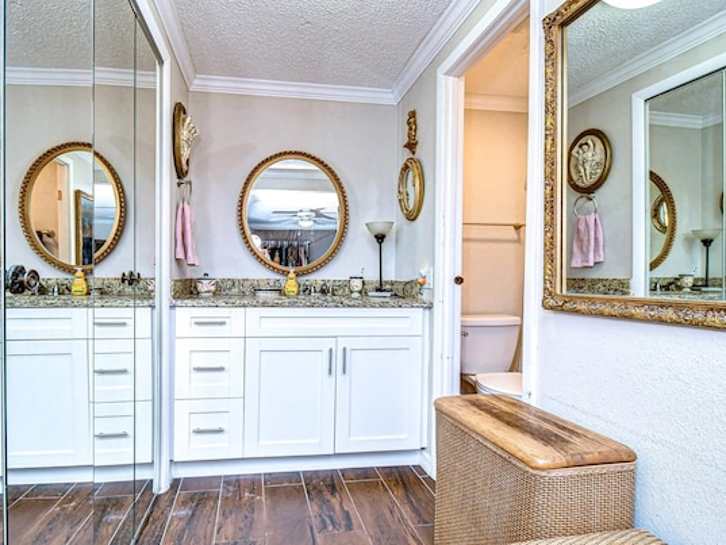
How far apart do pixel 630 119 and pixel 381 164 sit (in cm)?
208

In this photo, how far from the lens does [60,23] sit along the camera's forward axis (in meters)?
1.12

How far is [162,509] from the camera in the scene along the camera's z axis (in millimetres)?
1985

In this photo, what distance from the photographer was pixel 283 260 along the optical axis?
3028mm

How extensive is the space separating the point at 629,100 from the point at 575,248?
1.41 ft

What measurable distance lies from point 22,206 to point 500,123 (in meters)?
3.08

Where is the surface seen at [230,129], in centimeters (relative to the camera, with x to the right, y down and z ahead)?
(-91, -99, 295)

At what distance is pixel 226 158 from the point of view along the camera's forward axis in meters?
2.95

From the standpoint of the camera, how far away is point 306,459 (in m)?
2.43

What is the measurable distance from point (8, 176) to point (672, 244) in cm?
150

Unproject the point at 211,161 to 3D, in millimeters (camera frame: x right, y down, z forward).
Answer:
(-1038, -758, 2922)

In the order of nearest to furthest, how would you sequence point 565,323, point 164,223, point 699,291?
point 699,291 → point 565,323 → point 164,223

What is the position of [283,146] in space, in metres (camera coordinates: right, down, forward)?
(-0.57, -0.89, 3.04)

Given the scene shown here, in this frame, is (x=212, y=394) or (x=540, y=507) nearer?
(x=540, y=507)

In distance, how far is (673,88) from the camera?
3.64 feet

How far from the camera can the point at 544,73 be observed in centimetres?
151

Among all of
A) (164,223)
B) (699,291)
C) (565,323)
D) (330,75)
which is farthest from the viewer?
(330,75)

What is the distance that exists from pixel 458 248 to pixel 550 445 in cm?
134

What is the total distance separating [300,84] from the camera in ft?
9.73

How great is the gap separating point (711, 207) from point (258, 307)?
192cm

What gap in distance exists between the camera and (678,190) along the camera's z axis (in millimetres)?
1087

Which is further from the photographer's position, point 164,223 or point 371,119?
point 371,119

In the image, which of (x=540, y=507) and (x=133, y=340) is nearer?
(x=540, y=507)
